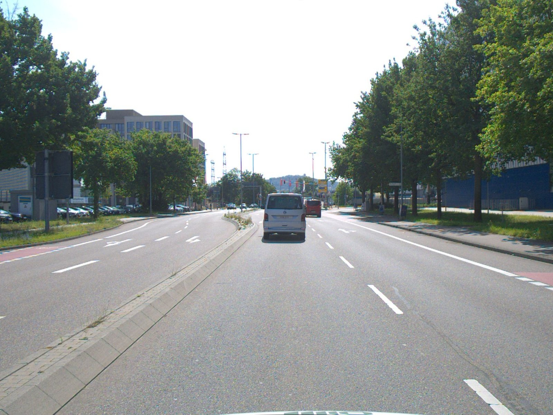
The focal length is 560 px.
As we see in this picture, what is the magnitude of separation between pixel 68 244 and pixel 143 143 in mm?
50246

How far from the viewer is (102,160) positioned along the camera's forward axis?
56.2 metres

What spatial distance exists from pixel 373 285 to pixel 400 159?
1548 inches

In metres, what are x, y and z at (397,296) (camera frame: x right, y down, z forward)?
(2.10, 1.46, 9.58)

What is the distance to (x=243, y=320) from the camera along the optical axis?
24.9ft

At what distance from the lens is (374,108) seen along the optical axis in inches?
2228

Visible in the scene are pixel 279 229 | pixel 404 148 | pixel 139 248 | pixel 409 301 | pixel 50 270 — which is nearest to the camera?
pixel 409 301

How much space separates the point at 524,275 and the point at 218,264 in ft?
23.6

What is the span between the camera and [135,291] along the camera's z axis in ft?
33.3

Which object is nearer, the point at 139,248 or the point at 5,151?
the point at 139,248

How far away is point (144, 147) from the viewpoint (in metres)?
74.9

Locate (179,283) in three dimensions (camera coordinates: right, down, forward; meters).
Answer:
(-1.68, 1.25, 9.75)

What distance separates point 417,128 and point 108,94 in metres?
22.8

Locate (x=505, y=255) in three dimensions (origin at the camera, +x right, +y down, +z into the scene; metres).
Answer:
(7.18, 1.42, 17.19)

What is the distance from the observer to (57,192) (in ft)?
112

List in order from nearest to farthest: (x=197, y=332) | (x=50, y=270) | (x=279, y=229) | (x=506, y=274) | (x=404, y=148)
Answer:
(x=197, y=332), (x=506, y=274), (x=50, y=270), (x=279, y=229), (x=404, y=148)

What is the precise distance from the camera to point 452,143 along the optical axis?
132 ft

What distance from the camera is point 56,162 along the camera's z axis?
34.2 metres

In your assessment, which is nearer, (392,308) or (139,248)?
(392,308)

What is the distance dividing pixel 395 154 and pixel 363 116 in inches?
221

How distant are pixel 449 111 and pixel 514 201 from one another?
36.2 m

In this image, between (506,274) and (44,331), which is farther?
(506,274)

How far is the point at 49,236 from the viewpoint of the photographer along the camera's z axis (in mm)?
29501
